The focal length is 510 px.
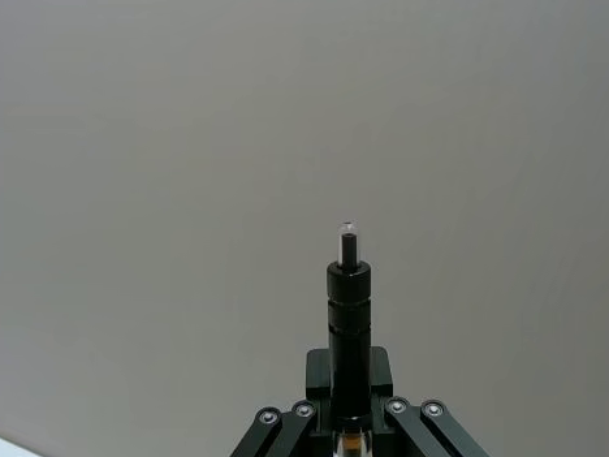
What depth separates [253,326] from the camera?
14.36 inches

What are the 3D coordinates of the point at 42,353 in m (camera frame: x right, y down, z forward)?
(-0.217, 0.103, 0.440)

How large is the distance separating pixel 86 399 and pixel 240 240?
0.201 m

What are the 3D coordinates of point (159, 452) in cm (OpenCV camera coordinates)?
(-11.3, 17.6, 41.4)

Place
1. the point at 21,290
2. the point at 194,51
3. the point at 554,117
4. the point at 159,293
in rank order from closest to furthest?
the point at 554,117
the point at 194,51
the point at 159,293
the point at 21,290

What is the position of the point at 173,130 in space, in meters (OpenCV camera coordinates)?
(-0.091, -0.068, 0.360)

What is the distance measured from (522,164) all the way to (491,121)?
30 millimetres

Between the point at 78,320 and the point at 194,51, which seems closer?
the point at 194,51

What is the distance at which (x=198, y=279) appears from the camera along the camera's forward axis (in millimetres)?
374

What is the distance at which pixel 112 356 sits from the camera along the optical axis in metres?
0.414

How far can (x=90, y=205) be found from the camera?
15.59 inches

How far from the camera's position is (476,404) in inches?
12.52

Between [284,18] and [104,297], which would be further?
[104,297]

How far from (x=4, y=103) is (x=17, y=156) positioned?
0.140ft

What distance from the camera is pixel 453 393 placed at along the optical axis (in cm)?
32.2

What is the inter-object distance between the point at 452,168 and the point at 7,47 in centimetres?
34.8

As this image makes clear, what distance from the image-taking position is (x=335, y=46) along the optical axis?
0.310m

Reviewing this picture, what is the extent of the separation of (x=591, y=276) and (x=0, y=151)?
17.19 inches

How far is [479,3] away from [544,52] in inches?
1.79

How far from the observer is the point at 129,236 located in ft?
1.275

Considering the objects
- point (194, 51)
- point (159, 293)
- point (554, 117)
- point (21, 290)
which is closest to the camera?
point (554, 117)

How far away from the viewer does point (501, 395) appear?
0.311m

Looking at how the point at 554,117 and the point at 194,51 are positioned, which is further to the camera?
the point at 194,51
